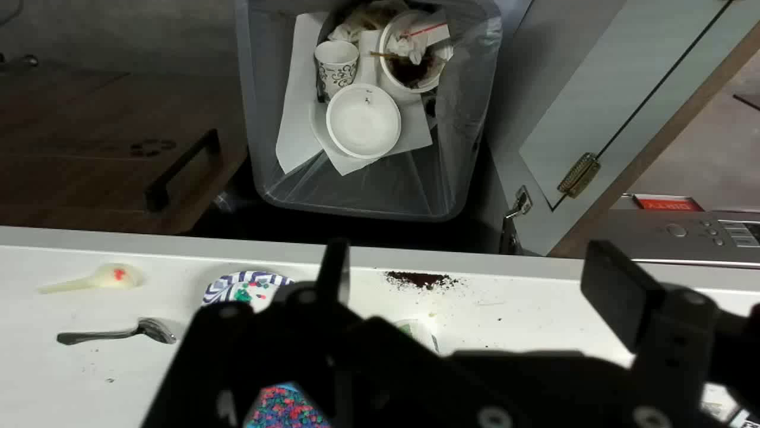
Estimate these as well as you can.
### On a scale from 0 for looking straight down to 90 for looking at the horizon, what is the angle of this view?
33°

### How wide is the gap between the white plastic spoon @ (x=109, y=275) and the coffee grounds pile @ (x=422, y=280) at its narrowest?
29.1 cm

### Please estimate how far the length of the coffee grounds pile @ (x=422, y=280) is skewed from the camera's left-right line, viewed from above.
1°

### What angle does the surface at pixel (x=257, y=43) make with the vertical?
18°

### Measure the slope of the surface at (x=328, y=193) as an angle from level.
75°

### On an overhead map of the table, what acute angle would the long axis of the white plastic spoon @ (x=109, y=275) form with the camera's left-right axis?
10°

